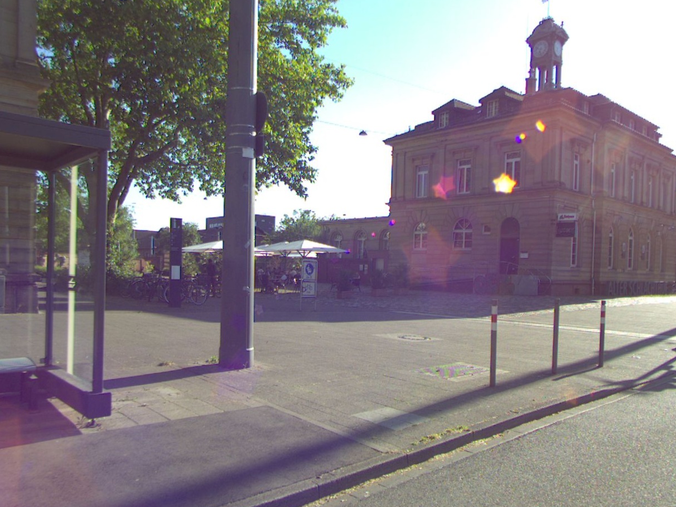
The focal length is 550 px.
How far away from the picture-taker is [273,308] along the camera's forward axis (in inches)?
731

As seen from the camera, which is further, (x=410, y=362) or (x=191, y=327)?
(x=191, y=327)

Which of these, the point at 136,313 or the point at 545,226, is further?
the point at 545,226

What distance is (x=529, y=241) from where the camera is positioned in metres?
32.9

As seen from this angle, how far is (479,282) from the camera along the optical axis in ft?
109

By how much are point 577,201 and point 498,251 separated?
5.16 m

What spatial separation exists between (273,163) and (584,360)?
15275 mm

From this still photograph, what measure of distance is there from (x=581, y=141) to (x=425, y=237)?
428 inches

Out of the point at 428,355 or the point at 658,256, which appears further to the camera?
the point at 658,256

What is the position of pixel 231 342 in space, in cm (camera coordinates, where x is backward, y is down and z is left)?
(-743, 118, 147)

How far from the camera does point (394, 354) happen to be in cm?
915

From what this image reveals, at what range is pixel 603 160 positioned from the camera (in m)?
35.5

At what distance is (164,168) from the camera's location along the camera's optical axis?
28.9 metres

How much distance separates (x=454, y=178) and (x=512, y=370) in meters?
29.8

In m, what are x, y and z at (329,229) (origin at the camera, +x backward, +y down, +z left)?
(-53.30, -2.20, 0.86)

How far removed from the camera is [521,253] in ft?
109

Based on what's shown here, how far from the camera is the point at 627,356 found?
10.6 m

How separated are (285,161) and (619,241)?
26.0m

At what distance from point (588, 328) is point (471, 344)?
20.3 feet

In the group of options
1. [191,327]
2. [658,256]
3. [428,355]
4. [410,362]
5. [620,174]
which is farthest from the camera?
[658,256]

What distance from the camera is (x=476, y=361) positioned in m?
8.94

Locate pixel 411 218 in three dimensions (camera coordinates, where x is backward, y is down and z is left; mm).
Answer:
(-39214, -2327, -5060)

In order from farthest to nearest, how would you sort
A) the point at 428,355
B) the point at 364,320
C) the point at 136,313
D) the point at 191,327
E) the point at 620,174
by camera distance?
the point at 620,174 → the point at 364,320 → the point at 136,313 → the point at 191,327 → the point at 428,355
